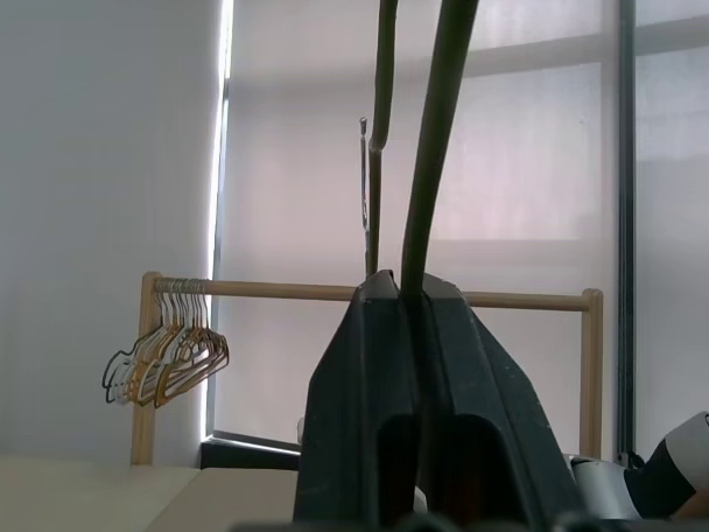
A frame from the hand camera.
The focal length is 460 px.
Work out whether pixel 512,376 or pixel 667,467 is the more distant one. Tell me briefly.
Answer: That's pixel 667,467.
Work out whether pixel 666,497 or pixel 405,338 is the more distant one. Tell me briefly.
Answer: That's pixel 666,497.
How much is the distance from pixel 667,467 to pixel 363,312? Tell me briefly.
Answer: Approximately 363 mm.
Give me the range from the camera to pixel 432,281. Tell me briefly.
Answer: Its depth is about 81 mm.
